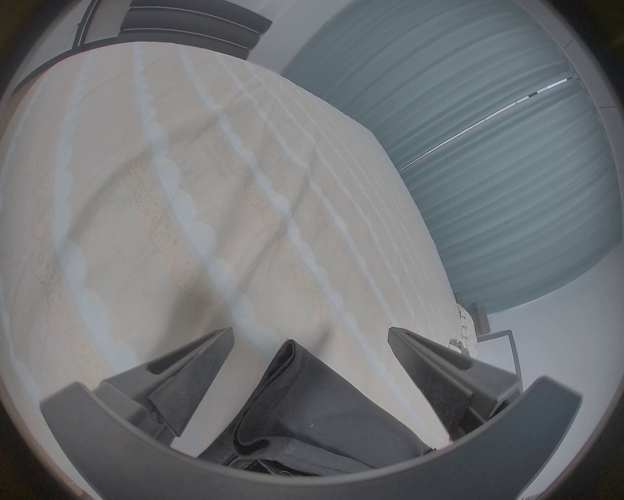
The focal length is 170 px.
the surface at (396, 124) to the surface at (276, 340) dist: 1537 mm
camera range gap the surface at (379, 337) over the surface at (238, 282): 87 mm
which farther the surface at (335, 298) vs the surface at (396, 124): the surface at (396, 124)
